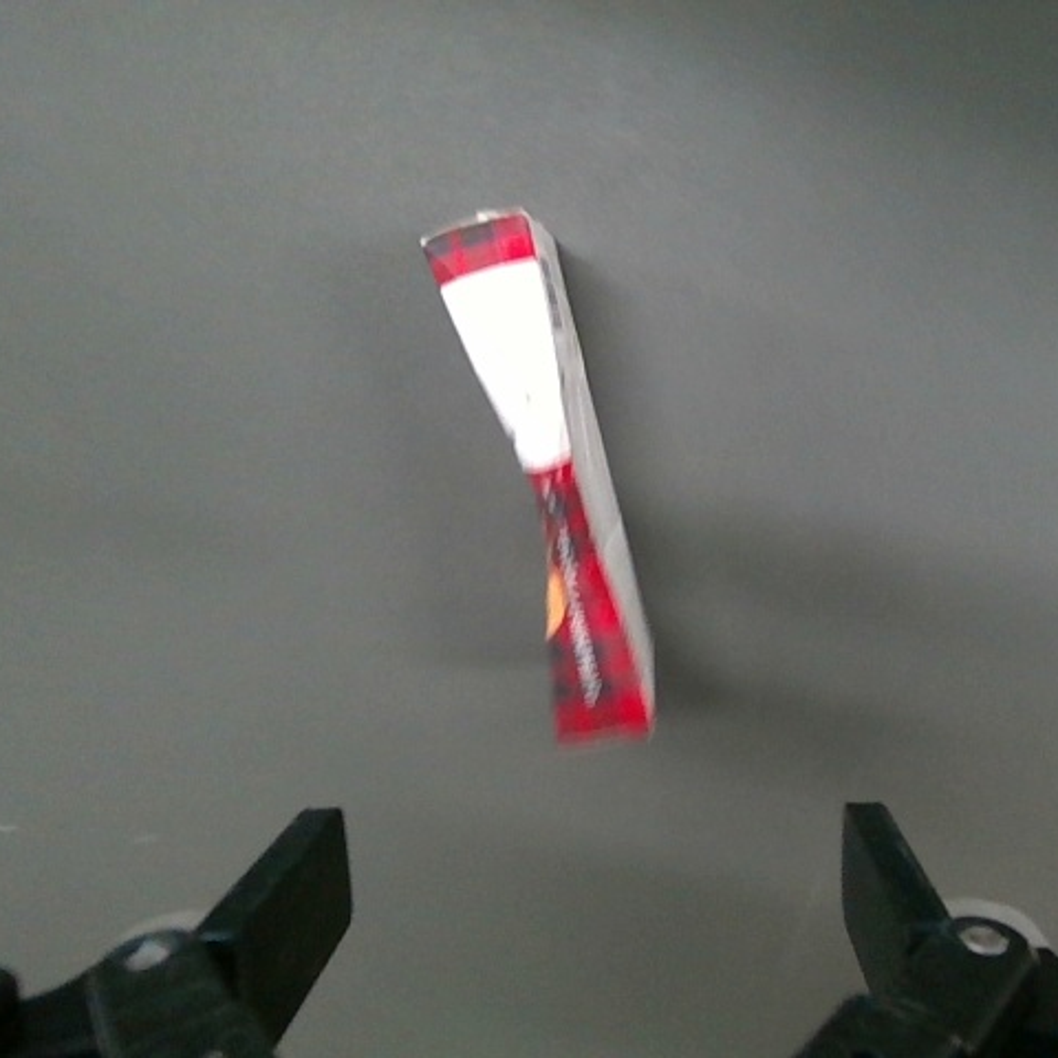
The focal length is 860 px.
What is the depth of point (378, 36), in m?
0.388
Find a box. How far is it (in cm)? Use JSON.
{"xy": [541, 474], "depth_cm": 32.5}
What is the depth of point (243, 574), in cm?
45.2
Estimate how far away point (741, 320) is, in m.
0.413
